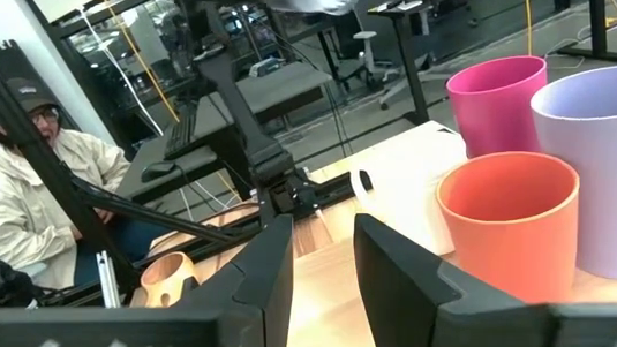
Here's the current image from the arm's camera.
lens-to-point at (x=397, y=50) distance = 11.5 ft.
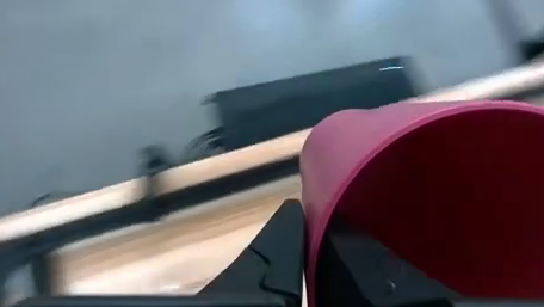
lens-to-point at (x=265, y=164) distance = 1.4 ft.
